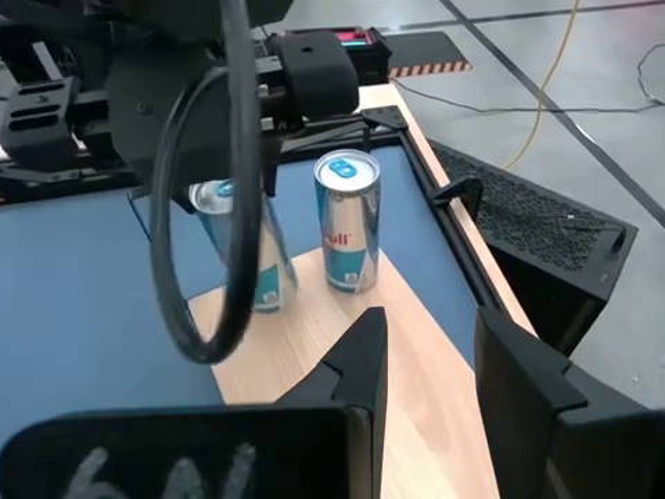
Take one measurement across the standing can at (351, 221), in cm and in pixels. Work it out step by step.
Real span ~ 4.8 cm
Endpoints: (320, 221), (378, 221)
Apparent span = 378 - 320 = 58 px
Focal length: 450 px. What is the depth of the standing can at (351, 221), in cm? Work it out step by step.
Depth = focal length * real span / apparent span = 450 * 4.8 / 58 = 37.2 cm
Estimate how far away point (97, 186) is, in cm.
57.9
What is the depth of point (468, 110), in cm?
223.6
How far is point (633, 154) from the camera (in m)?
2.068
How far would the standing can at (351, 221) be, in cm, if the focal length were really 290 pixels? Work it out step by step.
Depth = focal length * real span / apparent span = 290 * 4.8 / 58 = 24.0 cm
